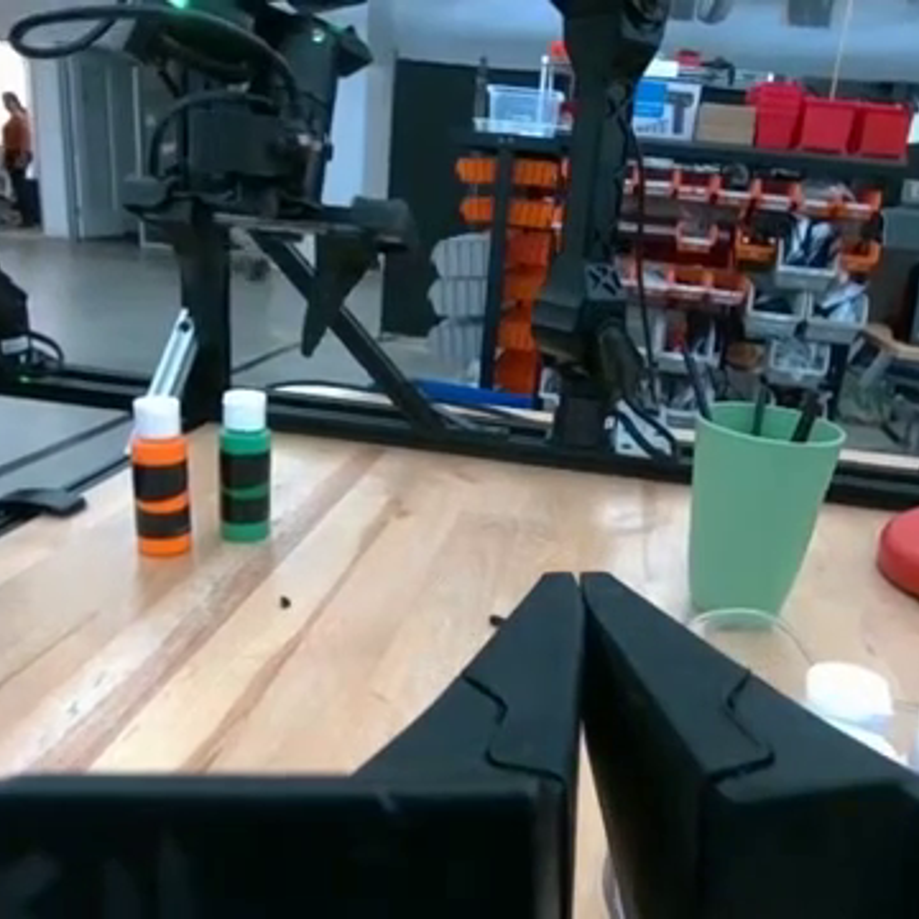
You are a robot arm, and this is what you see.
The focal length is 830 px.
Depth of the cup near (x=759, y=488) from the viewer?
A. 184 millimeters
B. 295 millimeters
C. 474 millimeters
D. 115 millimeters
C
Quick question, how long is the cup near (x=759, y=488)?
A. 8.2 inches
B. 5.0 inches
B
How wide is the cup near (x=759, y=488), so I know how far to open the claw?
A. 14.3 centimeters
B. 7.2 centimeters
B
